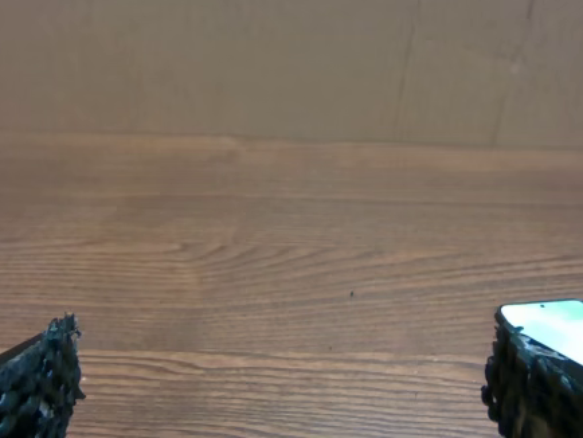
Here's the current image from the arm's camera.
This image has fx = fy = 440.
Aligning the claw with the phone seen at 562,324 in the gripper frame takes 20.2 centimeters to the right and 15.4 centimeters down.
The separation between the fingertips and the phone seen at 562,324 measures 31.0 centimeters.
